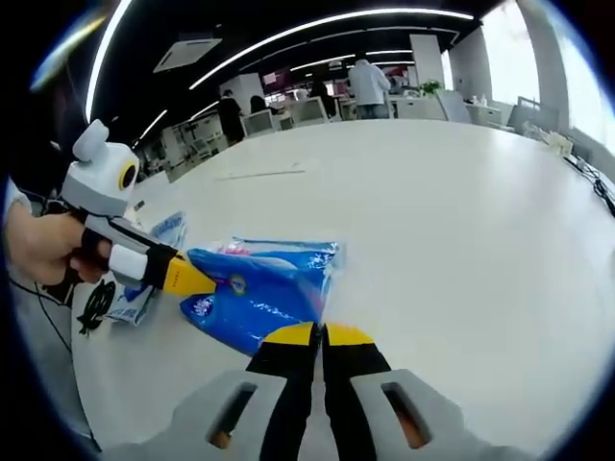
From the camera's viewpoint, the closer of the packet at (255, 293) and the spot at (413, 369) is the spot at (413, 369).
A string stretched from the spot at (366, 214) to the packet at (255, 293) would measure 140 millimetres.
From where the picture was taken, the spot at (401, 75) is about 3553 millimetres away.
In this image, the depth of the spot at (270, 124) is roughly 2494 millimetres.
